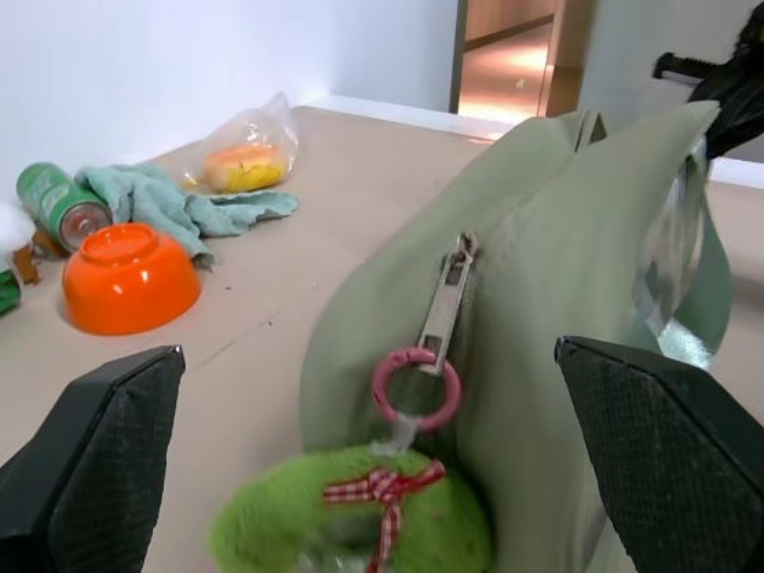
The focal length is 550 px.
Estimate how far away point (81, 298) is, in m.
0.401
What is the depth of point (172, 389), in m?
0.098
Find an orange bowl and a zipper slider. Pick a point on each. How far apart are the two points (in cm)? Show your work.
Orange bowl: pixel (132, 281), depth ≈ 40.3 cm
Zipper slider: pixel (459, 262), depth ≈ 13.8 cm
Gap in the image plane ≈ 17.8 cm
Depth gap = 40.3 - 13.8 = 26.5 cm
Straight-line distance = √(gap in the image plane² + depth gap²) = √(17.8² + 26.5²) = 31.9 cm
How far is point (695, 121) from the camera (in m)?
0.160
